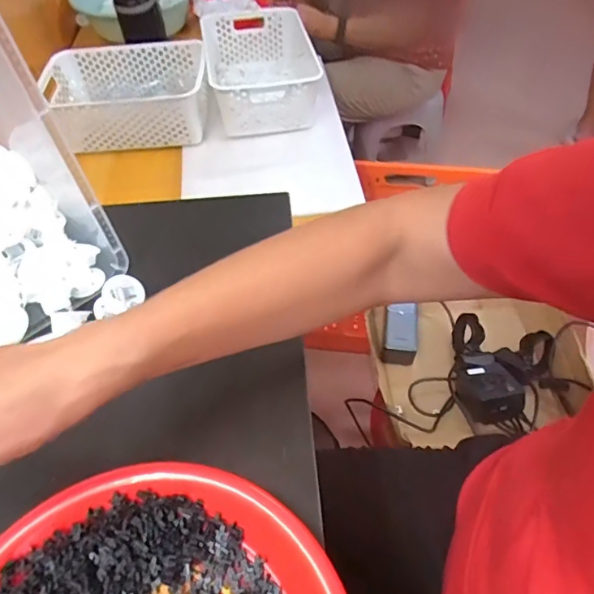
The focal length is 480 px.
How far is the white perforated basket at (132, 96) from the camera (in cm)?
97.2
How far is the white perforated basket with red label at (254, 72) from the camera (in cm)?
102.6
